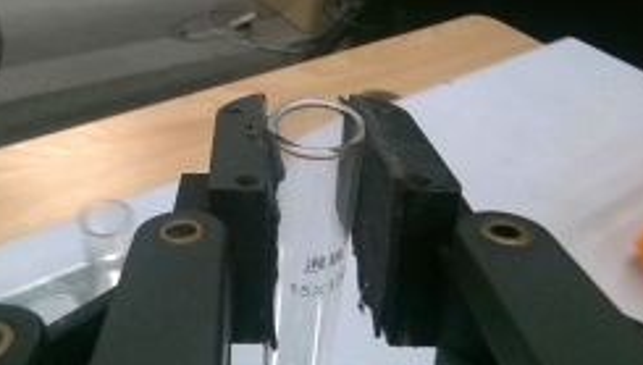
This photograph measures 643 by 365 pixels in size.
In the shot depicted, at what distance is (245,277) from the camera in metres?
0.08

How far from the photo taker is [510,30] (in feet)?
2.10

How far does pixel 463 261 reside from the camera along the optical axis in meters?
0.07

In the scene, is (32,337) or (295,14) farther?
(295,14)

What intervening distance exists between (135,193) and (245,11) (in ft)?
6.00

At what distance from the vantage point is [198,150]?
393 millimetres

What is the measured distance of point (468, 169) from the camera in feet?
1.32

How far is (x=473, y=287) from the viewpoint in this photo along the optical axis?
71mm

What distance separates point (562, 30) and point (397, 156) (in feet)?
4.33

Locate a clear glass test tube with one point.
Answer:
(313, 256)

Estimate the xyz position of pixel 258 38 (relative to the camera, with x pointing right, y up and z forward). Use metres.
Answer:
(-0.218, 0.495, 1.914)

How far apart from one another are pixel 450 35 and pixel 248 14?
155.7 centimetres

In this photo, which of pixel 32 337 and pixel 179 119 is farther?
pixel 179 119

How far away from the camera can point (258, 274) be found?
0.272ft

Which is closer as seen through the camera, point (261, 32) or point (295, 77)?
point (295, 77)

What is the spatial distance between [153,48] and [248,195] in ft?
5.97

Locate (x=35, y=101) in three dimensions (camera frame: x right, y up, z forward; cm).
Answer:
(-78.1, 22.0, 145.9)

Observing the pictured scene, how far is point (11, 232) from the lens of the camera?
1.013 ft
